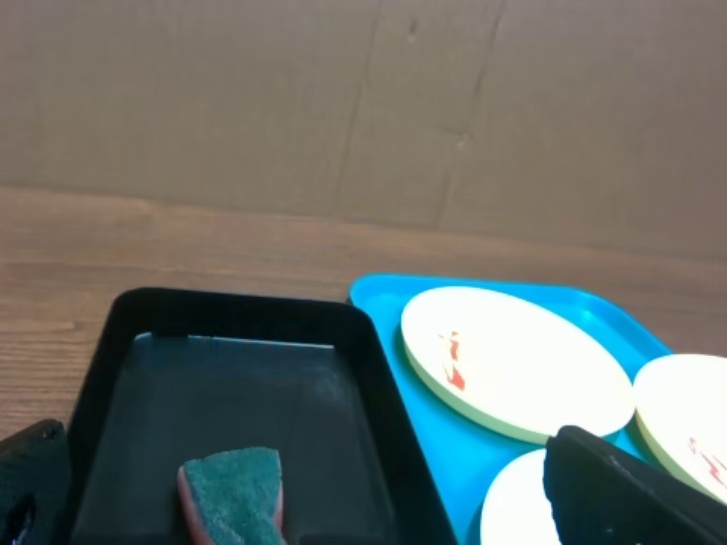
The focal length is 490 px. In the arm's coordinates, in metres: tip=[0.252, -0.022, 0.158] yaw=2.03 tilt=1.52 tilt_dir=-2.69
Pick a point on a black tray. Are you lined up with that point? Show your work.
Black tray: at (227, 371)
Where the gripper would land, going straight down: below the picture
Gap right in the picture ≈ -0.028 m
Gap up in the picture ≈ 0.206 m
Picture right, in the arm's axes = (cos(yaw), sin(yaw)) = (cos(2.03), sin(2.03)) = (-0.443, 0.896)
Picture up, in the arm's axes = (-sin(yaw), cos(yaw)) = (-0.896, -0.443)
Move = gap right × picture right + gap up × picture up = -0.028 × (-0.443, 0.896) + 0.206 × (-0.896, -0.443) = (-0.172, -0.116) m
New position = tip + move = (0.252, -0.022) + (-0.172, -0.116) = (0.080, -0.138) m
Length of the move = √((-0.172)² + (-0.116)²) = 0.207 m
Lined up (within 0.02 m)? 0.207 ≥ 0.02, so no
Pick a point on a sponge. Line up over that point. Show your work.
Sponge: at (227, 483)
Where the gripper would land, going straight down: below the picture
Gap right in the picture ≈ -0.015 m
Gap up in the picture ≈ 0.096 m
Picture right, in the arm's axes = (cos(yaw), sin(yaw)) = (cos(2.03), sin(2.03)) = (-0.443, 0.896)
Picture up, in the arm's axes = (-sin(yaw), cos(yaw)) = (-0.896, -0.443)
Move = gap right × picture right + gap up × picture up = -0.015 × (-0.443, 0.896) + 0.096 × (-0.896, -0.443) = (-0.079, -0.056) m
New position = tip + move = (0.252, -0.022) + (-0.079, -0.056) = (0.173, -0.078) m
Length of the move = √((-0.079)² + (-0.056)²) = 0.097 m
Lined up already (within 0.02 m)? 0.097 ≥ 0.02, so no
